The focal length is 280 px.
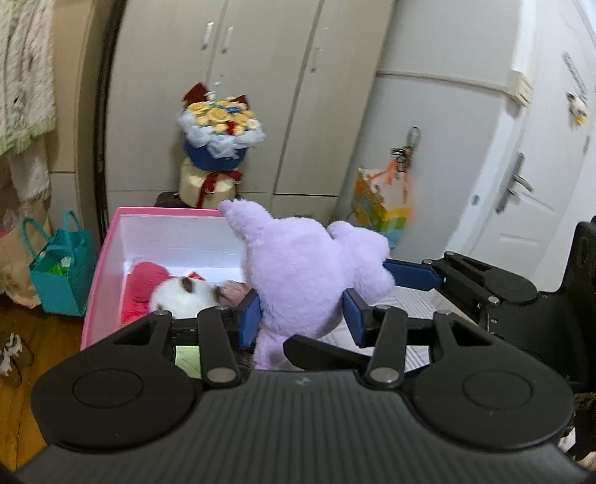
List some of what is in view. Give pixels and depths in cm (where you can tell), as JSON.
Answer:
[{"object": "flower bouquet", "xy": [220, 127], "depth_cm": 70.4}, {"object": "teal gift bag", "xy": [62, 268]}, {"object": "purple plush toy", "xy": [306, 268], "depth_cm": 15.1}, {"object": "white door", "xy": [522, 179], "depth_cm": 70.0}, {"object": "pink box", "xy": [104, 257], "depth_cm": 25.7}]

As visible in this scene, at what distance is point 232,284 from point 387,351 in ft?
0.86

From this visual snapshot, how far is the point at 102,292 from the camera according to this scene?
0.23m

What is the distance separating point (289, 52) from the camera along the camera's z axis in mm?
895

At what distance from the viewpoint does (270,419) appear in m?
0.04

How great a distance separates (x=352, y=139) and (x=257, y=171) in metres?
0.46

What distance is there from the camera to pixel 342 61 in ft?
3.26

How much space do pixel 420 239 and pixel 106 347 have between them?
969 millimetres

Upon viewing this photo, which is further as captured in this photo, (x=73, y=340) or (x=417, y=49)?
(x=417, y=49)

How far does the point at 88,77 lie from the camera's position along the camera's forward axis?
733mm

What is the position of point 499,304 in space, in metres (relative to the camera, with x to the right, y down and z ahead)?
(0.119, 0.044, 0.131)

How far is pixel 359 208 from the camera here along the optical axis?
1079 millimetres

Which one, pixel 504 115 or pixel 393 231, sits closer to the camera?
pixel 504 115

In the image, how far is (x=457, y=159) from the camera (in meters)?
0.77

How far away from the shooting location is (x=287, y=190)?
1232 millimetres

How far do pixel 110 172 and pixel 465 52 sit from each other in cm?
133.0

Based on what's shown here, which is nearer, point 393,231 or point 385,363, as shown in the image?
point 385,363

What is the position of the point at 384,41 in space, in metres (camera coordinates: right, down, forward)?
(0.397, -0.899, 1.057)
